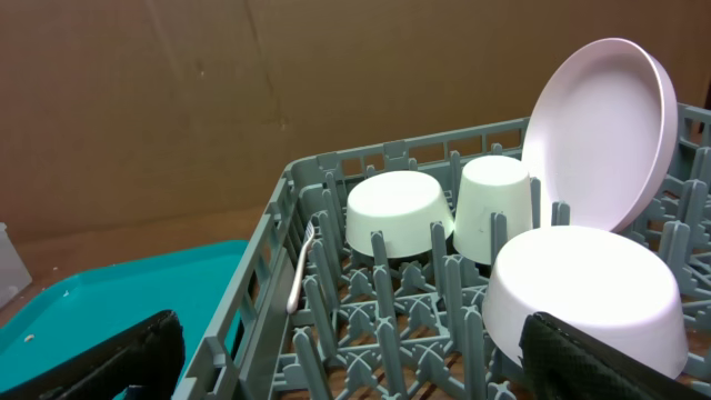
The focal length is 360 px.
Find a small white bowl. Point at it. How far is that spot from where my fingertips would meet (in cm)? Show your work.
Where the fingertips would meet: pixel (351, 330), depth ≈ 9.5 cm
Small white bowl: pixel (396, 200), depth ≈ 35.6 cm
Ahead = object depth − fingertip depth = 35.6 − 9.5 = 26.1 cm
Right of the fingertips ≈ 4.3 cm
Down from the fingertips ≈ -3.3 cm
Distance = √(ahead² + right² + down²) = √(26.1² + 4.3² + (-3.3)²) = 26.7 cm
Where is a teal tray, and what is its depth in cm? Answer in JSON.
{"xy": [119, 293], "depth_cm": 47.0}
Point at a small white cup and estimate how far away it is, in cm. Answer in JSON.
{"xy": [494, 187], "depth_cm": 30.7}
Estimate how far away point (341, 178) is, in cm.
51.5
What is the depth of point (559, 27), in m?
0.512
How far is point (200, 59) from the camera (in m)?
0.551
